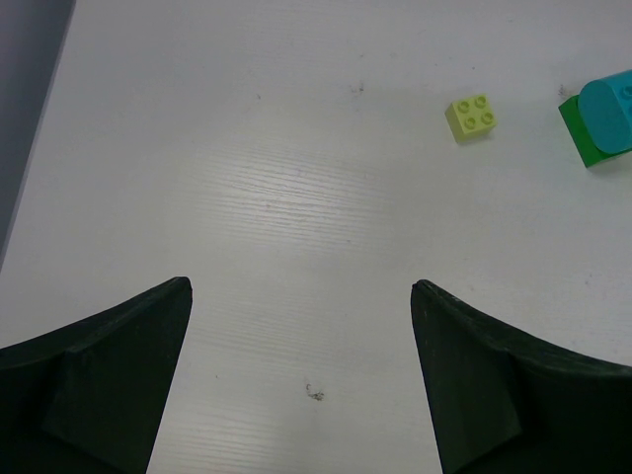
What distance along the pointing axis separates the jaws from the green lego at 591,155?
192 mm

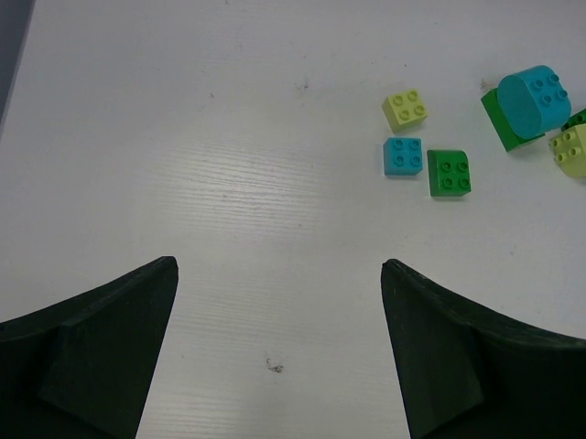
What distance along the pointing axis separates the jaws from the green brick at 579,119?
223 mm

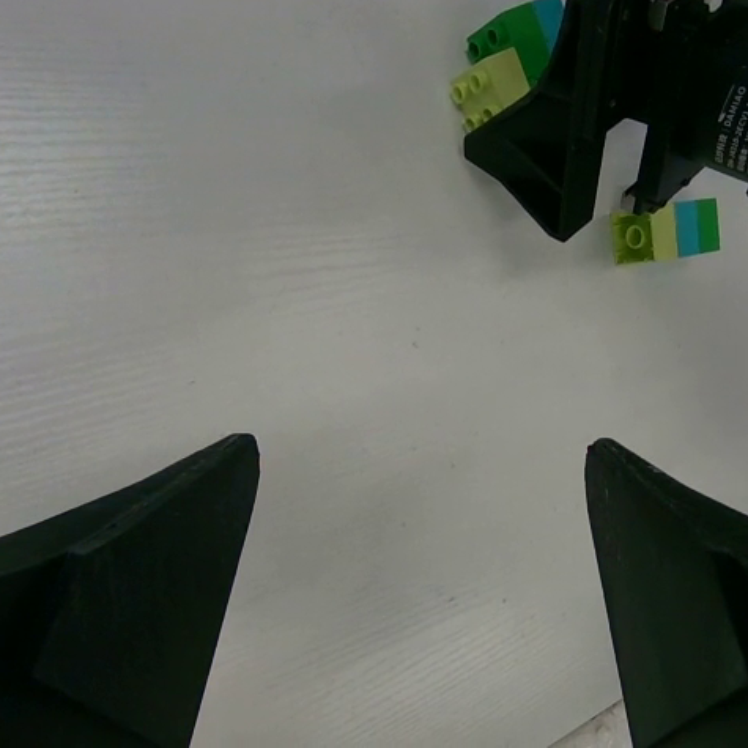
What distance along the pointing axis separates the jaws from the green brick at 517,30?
227 mm

